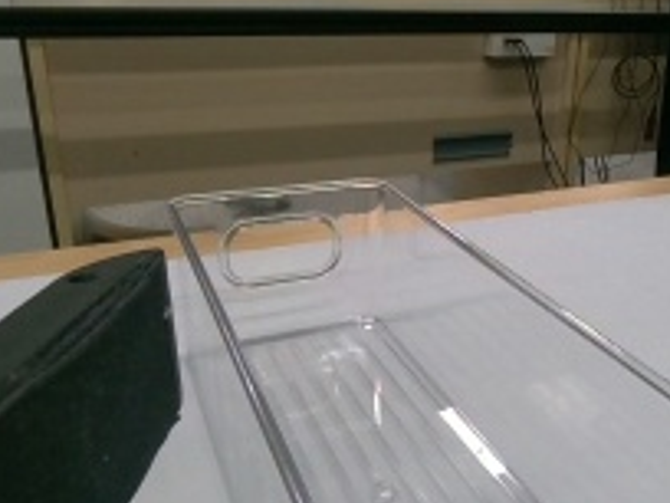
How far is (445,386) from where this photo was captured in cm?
30.0

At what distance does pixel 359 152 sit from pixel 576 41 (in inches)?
23.83

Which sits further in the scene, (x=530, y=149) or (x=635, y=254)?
(x=530, y=149)

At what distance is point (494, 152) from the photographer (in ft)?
5.565

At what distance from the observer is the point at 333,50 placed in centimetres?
148.4

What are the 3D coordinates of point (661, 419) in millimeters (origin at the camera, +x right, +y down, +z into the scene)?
(84, 43, 173)

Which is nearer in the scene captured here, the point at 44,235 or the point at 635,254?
the point at 635,254

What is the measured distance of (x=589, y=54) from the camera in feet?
5.500

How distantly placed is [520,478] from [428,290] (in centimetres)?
8.6

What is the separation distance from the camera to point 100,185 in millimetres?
1452

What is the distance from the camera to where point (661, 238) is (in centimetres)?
46.4

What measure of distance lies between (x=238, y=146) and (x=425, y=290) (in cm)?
124.6

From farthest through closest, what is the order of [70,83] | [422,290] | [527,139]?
[527,139], [70,83], [422,290]

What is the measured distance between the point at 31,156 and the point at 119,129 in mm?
160

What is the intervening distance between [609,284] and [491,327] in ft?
0.581

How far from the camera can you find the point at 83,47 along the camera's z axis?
1.348 metres

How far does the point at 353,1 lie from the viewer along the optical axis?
1.436 meters

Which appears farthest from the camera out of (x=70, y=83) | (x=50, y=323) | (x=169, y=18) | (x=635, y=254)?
(x=70, y=83)

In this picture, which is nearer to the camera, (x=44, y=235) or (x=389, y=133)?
(x=44, y=235)

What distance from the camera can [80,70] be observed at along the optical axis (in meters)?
1.359

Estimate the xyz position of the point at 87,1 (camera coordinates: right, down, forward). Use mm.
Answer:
(-422, -434, 1293)

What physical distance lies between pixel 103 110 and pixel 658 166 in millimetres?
1191

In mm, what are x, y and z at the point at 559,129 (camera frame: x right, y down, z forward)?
(568, -307, 1728)
